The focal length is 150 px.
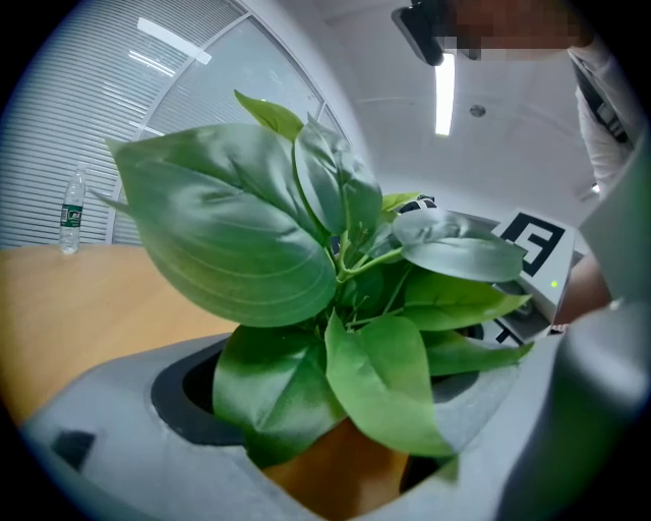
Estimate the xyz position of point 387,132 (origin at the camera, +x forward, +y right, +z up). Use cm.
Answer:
(245.6, 120.4, 251.0)

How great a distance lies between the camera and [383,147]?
2959 mm

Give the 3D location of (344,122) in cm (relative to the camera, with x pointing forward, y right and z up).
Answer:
(169.2, 23.9, 185.3)

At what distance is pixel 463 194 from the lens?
92.46 inches

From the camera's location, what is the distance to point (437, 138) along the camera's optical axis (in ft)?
6.79

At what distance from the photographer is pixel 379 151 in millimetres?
3077

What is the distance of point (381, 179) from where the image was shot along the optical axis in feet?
10.17

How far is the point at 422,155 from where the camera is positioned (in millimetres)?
2664

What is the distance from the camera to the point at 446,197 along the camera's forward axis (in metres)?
2.51

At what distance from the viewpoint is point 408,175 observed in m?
2.85

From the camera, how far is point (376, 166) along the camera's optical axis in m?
3.14
